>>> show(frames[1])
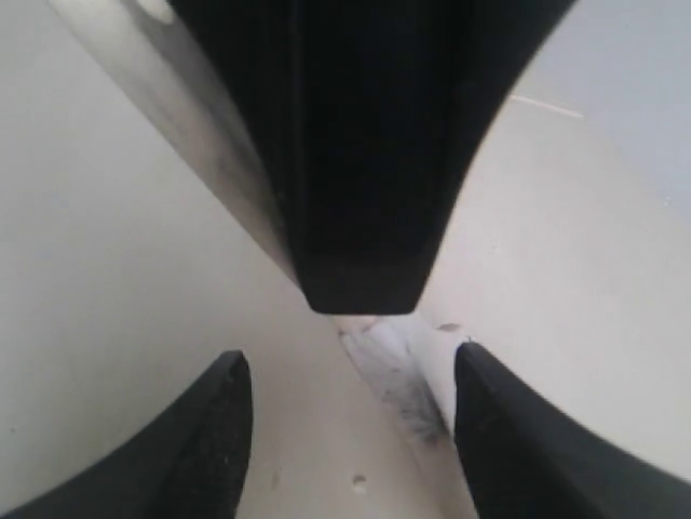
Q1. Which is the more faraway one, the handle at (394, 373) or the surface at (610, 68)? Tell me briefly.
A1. The surface at (610, 68) is more distant.

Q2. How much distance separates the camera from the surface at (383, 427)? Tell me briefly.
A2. It's about 20.6 centimetres away.

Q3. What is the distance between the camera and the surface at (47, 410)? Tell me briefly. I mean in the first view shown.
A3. Estimated at 17.1 centimetres.

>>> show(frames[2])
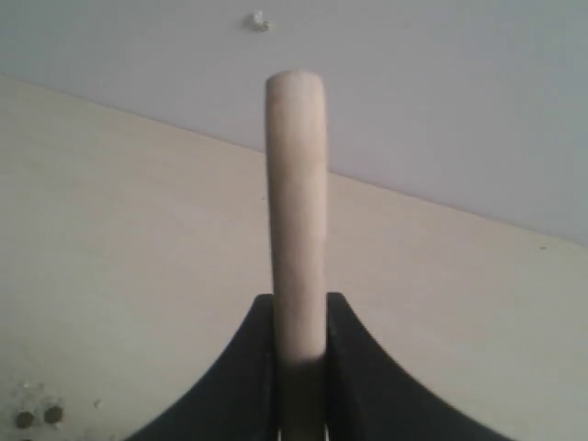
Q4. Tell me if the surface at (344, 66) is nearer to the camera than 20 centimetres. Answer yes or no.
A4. no

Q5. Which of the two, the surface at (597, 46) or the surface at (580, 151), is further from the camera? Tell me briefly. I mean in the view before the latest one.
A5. It would be the surface at (597, 46).

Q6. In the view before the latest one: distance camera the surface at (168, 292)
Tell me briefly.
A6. Its depth is about 22.5 centimetres.

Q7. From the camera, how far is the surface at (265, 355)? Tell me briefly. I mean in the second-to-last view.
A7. Depth: 21.5 centimetres.

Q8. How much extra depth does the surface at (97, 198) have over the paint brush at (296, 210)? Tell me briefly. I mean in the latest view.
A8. Depth difference is 29.8 centimetres.

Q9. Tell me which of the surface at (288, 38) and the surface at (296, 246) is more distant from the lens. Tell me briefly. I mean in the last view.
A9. That would be the surface at (288, 38).

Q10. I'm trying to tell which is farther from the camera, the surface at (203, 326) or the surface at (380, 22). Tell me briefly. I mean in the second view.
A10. The more distant is the surface at (380, 22).

